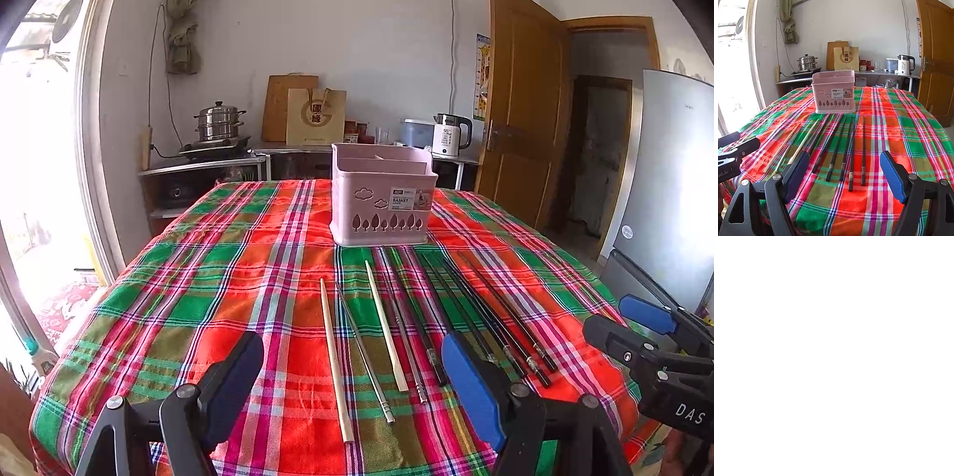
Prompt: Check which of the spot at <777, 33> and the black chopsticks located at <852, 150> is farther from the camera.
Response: the spot at <777, 33>

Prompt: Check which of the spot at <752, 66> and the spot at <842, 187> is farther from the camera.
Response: the spot at <752, 66>

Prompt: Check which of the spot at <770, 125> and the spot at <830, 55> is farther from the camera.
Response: the spot at <830, 55>

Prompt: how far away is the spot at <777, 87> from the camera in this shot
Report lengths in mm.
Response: roughly 1529 mm

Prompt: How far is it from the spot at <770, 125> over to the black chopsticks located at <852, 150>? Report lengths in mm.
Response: roughly 312 mm

